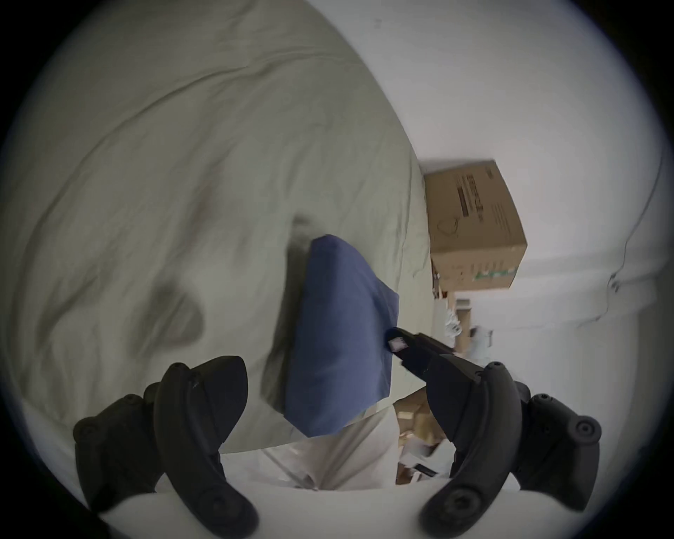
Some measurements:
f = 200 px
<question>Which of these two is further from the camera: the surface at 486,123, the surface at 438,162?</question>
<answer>That's the surface at 438,162.</answer>
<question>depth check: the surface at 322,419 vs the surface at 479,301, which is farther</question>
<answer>Probably the surface at 479,301.</answer>
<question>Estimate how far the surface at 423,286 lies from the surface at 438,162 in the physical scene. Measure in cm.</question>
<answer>About 85.3 cm.</answer>
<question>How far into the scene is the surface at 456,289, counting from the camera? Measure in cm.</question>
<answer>Looks like 116.9 cm.</answer>
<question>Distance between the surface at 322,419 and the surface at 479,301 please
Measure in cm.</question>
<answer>That's roughly 325.5 cm.</answer>
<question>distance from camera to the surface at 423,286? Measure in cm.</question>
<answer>The camera is 67.3 cm from the surface at 423,286.</answer>
